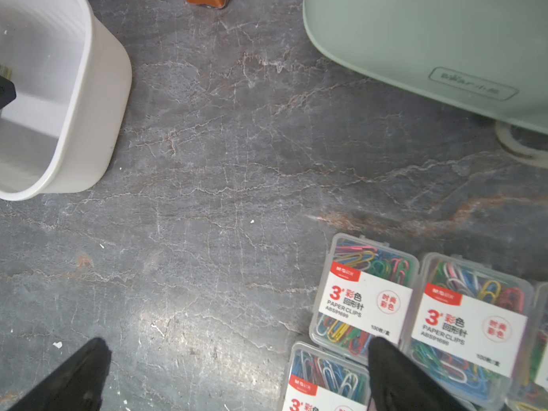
- How far must I translate sideways so my jaws align with the white plastic storage box at pixel 20,20?
(1) right: 23.3 cm
(2) left: 23.3 cm
- 2
- wrist cam: the white plastic storage box at pixel 20,20 above or below the jaws' center line, how far
(1) down: 11.7 cm
(2) up: 11.7 cm
- 2
- How far does the hand have to reach forward to get level with the white plastic storage box at pixel 20,20?
(1) 26.2 cm
(2) 45.0 cm
- 1
